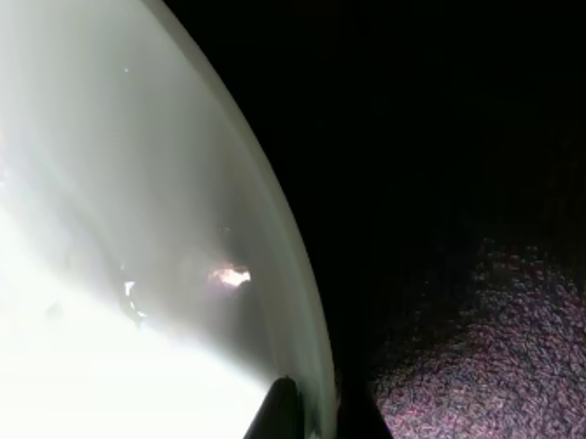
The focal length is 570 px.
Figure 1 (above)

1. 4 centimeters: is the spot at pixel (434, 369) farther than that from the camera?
yes
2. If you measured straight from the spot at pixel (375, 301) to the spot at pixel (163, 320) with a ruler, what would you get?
3.8 centimeters
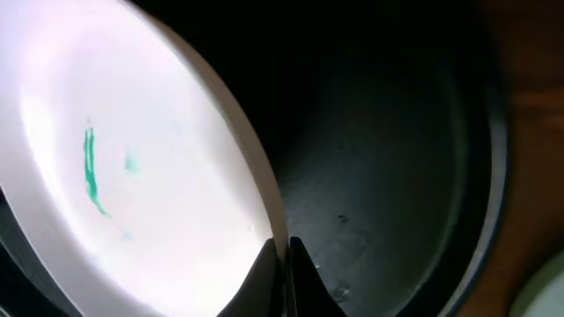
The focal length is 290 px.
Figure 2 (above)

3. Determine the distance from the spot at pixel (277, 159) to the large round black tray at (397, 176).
7.5 centimeters
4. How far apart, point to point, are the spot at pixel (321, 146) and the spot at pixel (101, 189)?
12.7 centimeters
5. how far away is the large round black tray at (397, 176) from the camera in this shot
17.6 centimeters
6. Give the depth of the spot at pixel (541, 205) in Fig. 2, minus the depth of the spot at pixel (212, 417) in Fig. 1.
6.9 centimeters
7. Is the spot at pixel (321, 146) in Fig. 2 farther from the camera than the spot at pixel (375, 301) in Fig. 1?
yes
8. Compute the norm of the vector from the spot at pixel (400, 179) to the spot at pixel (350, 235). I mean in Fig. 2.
5.0 centimeters
